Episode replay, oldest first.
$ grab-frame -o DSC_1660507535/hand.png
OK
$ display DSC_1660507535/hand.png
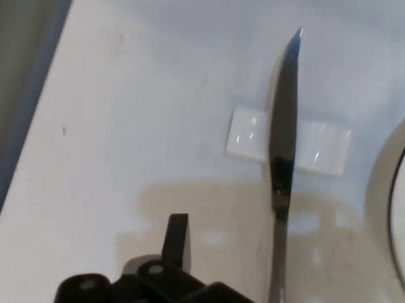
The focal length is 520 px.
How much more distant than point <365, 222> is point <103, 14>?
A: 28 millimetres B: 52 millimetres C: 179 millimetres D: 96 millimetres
B: 52 millimetres
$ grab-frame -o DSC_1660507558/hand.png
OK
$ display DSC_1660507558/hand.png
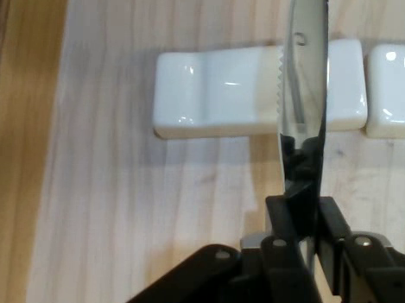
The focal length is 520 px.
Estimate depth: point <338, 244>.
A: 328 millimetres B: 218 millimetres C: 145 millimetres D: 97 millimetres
C: 145 millimetres
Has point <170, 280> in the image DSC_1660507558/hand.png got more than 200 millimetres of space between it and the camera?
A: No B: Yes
A: No
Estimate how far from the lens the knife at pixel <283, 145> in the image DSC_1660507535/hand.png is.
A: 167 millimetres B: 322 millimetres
B: 322 millimetres
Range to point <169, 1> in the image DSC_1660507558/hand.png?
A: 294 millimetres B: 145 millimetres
A: 294 millimetres
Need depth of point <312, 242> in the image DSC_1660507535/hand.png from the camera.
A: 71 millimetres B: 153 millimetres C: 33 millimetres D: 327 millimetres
D: 327 millimetres
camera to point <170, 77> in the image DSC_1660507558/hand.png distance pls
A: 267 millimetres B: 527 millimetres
A: 267 millimetres
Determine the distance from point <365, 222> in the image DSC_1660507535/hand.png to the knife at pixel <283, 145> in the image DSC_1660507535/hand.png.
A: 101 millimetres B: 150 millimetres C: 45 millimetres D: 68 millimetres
D: 68 millimetres
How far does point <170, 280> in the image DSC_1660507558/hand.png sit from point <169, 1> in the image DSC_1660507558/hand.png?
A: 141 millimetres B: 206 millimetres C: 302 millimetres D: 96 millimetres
B: 206 millimetres
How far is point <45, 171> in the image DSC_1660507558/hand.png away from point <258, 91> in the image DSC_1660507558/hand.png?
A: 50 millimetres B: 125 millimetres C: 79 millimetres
B: 125 millimetres
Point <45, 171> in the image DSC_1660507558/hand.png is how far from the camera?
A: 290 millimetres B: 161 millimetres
A: 290 millimetres
